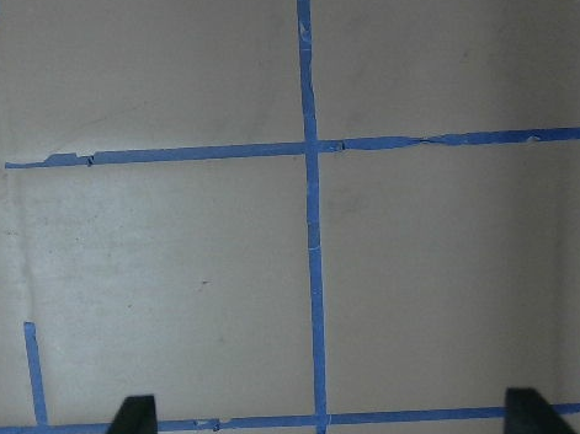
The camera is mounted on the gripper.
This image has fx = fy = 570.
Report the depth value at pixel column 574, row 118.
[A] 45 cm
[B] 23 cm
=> A
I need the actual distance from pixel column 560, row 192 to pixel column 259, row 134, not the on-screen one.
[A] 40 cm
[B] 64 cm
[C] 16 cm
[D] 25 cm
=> D
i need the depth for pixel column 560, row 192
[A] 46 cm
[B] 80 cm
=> A
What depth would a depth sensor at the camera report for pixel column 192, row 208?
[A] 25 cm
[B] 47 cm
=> B
